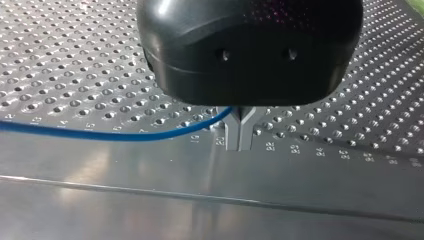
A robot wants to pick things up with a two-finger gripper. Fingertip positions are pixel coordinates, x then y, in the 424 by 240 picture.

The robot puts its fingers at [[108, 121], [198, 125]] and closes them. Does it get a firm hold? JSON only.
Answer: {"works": false, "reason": "finger_hits_object"}

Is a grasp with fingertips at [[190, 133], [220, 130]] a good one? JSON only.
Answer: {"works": true}

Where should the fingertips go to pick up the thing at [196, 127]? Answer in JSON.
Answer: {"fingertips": [[132, 129], [227, 136]]}

